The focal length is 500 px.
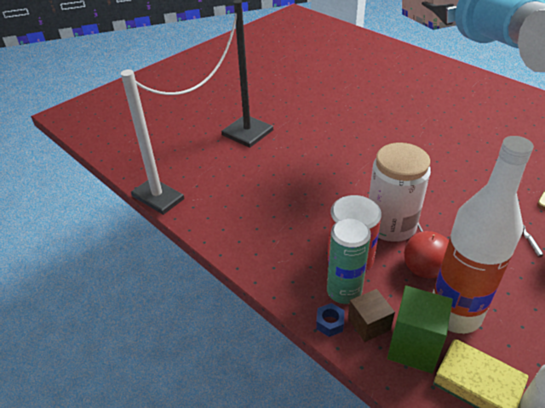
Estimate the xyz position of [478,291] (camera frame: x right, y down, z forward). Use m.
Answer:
(0.264, 0.113, 0.644)

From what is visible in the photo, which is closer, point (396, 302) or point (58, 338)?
point (396, 302)

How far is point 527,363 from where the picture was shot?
0.672 metres

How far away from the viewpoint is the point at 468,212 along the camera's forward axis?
59.6 centimetres

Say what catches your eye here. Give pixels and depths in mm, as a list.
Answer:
- box (420, 329): 613 mm
- nut (329, 326): 699 mm
- bottle (484, 240): 585 mm

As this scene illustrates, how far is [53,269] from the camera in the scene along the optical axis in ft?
6.138

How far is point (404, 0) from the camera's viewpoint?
84.4 cm

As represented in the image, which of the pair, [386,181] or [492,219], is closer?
[492,219]

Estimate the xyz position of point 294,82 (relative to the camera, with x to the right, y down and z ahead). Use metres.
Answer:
(0.054, -0.302, 1.241)

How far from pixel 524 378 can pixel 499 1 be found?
1.530ft

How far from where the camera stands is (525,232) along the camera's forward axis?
0.837 meters

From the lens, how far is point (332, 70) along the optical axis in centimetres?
127.7

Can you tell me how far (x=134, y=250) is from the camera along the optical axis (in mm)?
1931

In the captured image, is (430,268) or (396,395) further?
(430,268)

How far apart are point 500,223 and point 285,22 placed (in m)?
1.112

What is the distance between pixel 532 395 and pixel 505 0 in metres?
0.469

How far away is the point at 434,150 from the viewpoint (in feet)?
3.353

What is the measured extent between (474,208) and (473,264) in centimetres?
7.5
